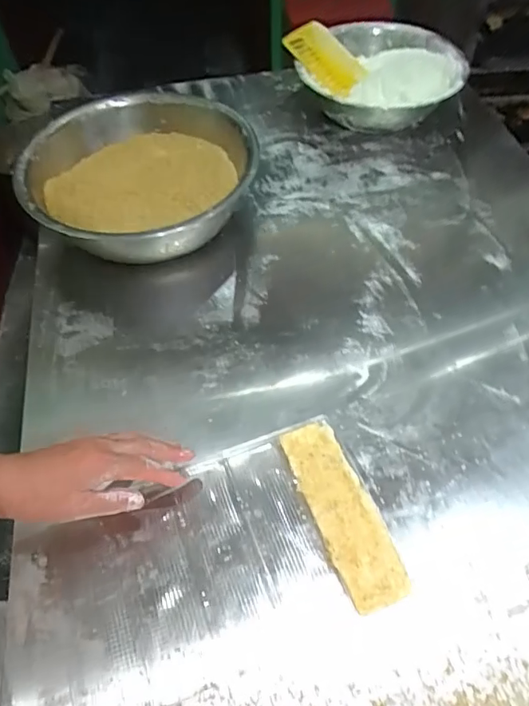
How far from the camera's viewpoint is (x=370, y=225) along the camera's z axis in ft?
2.428

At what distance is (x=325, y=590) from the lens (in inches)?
17.91

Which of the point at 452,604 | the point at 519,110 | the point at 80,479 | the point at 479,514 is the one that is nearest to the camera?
the point at 80,479

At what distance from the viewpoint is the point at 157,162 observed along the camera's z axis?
2.582 feet

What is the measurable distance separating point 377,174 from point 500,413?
449 mm

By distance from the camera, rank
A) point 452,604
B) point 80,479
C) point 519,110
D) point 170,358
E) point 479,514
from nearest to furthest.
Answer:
point 80,479, point 452,604, point 479,514, point 170,358, point 519,110

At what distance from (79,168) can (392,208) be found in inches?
19.16

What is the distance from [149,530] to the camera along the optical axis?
491 millimetres

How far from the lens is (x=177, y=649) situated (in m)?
0.430

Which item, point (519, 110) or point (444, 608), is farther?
point (519, 110)

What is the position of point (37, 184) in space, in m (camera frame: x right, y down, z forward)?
(-0.331, -0.245, 0.729)

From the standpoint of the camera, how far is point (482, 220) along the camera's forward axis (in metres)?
0.746

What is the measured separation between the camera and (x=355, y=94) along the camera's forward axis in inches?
34.04

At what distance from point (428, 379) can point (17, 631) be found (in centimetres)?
49.1

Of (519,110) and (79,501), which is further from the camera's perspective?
(519,110)

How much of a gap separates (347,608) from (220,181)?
62.8cm

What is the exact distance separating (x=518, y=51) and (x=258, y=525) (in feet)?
4.583

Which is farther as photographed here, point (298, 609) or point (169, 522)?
point (169, 522)

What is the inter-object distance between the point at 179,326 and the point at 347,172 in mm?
391

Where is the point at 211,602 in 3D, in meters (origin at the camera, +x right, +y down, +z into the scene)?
(-0.049, 0.230, 0.451)

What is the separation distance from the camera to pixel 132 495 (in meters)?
0.437

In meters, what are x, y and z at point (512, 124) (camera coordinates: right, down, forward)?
(0.762, -0.699, 1.545)

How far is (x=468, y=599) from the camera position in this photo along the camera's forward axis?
17.64 inches
